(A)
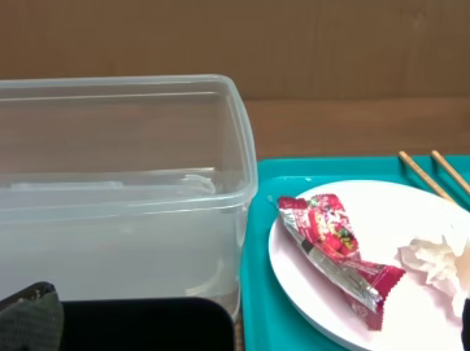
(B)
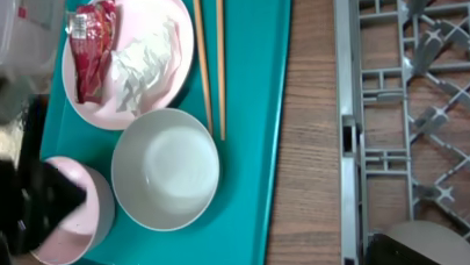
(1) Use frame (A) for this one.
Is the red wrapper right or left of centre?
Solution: Right
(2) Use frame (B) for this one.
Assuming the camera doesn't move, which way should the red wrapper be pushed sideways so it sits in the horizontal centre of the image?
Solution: Right
